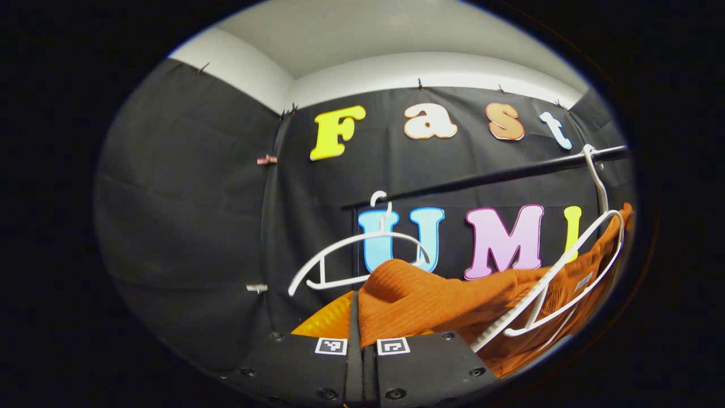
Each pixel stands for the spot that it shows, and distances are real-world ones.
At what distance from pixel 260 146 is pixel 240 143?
156 mm

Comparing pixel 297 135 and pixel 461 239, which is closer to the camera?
pixel 461 239

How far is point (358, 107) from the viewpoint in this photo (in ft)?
2.88

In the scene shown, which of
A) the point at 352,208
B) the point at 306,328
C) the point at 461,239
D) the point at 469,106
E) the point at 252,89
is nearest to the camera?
the point at 306,328

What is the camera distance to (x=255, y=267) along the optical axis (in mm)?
791

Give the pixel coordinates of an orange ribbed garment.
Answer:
(436, 298)

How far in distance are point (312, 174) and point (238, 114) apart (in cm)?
63.1

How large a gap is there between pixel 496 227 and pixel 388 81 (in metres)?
1.59

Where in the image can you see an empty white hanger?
[362, 250]

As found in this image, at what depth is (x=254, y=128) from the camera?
84.9 cm

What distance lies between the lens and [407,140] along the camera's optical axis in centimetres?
71.8

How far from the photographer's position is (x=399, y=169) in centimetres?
70.0

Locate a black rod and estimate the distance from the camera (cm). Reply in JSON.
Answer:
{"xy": [486, 177], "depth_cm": 20.1}

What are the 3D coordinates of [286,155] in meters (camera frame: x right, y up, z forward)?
(-0.442, 0.336, 0.956)

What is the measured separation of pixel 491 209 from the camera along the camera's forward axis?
531mm

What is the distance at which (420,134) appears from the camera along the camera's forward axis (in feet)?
2.32

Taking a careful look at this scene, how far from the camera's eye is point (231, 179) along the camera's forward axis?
2.370ft

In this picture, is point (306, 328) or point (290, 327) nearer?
point (306, 328)

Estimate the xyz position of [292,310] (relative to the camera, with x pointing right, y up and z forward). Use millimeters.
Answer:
(-348, -595, 718)

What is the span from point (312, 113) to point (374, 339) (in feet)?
4.12
